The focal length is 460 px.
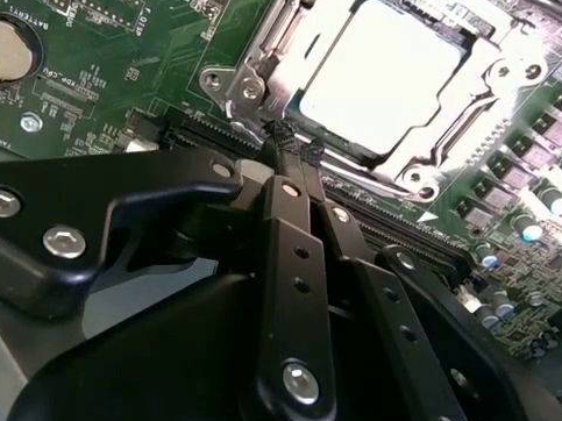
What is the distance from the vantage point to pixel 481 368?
3.78 inches

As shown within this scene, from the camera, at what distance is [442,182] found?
0.605 ft

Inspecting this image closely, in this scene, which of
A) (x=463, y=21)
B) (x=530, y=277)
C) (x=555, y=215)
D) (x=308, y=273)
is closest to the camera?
(x=308, y=273)

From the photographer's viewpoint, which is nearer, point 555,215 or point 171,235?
point 171,235

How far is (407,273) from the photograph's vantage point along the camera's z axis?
4.51 inches

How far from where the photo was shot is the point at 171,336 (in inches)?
2.74

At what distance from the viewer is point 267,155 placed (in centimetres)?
15.0

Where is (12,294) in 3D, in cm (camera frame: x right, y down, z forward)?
(-4.0, 1.3, 6.7)

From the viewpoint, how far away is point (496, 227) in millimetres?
198

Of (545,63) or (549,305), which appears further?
(549,305)

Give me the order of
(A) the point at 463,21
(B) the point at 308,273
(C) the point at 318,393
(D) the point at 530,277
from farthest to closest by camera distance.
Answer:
(D) the point at 530,277
(A) the point at 463,21
(B) the point at 308,273
(C) the point at 318,393

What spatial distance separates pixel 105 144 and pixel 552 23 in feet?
0.520

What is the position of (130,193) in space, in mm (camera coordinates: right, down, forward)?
(-29, -3, 88)

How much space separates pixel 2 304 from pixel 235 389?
0.037 meters

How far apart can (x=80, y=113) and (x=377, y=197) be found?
0.385 feet

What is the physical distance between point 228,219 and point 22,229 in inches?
1.94

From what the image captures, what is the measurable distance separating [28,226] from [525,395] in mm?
92

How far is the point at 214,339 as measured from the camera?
2.89 inches

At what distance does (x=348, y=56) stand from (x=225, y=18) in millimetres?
41

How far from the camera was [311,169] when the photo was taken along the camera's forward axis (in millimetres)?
145

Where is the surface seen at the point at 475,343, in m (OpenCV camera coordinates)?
(0.040, 0.028, 0.099)

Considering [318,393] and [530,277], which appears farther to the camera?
[530,277]

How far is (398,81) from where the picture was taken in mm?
152
